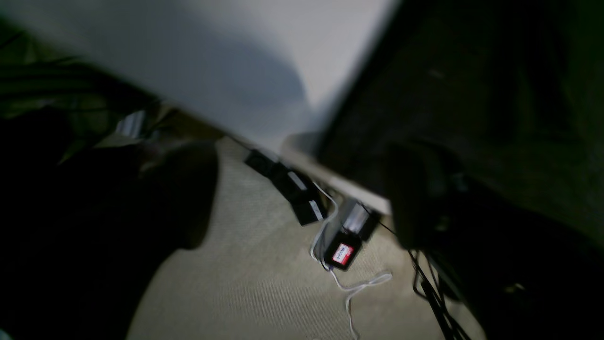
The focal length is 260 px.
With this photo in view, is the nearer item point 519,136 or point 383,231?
point 519,136

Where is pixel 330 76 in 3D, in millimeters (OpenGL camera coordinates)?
(13, 53, -142)

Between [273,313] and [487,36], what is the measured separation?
1256mm

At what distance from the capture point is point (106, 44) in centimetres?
13.3

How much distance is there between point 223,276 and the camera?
1091 millimetres

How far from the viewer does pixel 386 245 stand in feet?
3.510

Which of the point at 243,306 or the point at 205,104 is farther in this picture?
the point at 243,306

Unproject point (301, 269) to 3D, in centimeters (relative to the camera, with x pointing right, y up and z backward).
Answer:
(-2.3, -41.1, -109.1)

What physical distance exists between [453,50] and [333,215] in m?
0.913

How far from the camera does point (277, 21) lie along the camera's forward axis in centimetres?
13.2

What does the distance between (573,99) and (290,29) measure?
17.1cm

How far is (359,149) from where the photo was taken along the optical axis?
0.505ft

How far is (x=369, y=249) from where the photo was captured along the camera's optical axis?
3.522ft

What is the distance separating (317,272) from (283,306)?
8.94 inches

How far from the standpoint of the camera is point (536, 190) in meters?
0.166

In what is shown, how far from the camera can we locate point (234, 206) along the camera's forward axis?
1005 mm

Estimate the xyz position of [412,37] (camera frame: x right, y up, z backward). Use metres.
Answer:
(0.057, 0.073, -0.137)

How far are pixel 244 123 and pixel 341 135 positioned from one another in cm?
5.6

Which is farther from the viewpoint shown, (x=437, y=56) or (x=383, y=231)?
(x=383, y=231)

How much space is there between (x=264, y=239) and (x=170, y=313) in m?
0.573

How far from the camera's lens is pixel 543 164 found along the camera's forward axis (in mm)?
161
